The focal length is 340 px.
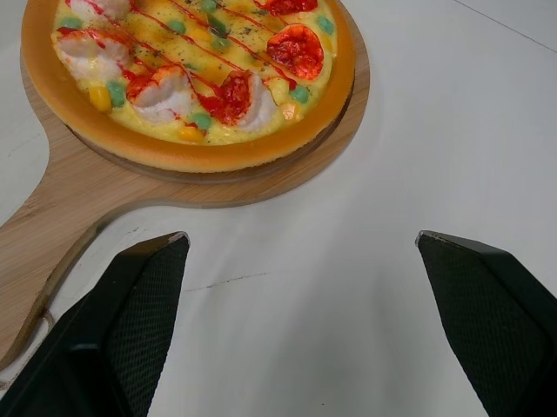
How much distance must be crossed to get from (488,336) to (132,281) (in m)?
0.074

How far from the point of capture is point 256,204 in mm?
177

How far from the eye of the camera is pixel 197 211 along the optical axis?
0.565ft

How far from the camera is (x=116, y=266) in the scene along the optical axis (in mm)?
70

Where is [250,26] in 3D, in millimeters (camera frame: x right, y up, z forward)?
(-16, 99, 184)

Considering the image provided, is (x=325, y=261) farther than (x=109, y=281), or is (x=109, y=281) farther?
(x=325, y=261)

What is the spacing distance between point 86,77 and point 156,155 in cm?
5.4

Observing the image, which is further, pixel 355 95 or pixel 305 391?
pixel 355 95

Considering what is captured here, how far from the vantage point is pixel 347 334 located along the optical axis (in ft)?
0.537

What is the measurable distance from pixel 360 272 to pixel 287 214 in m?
0.048

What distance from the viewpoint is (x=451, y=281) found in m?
0.086

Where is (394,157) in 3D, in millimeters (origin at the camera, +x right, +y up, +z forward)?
(68, 31, 205)

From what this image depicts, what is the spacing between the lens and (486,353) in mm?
72

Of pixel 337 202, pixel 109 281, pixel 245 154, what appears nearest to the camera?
pixel 109 281

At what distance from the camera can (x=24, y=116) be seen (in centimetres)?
18.0

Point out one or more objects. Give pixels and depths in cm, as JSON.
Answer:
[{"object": "peel", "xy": [79, 186], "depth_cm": 15.4}, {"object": "pizza", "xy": [192, 70], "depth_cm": 16.6}]

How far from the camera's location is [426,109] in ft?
0.726

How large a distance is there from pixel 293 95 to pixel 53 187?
120mm
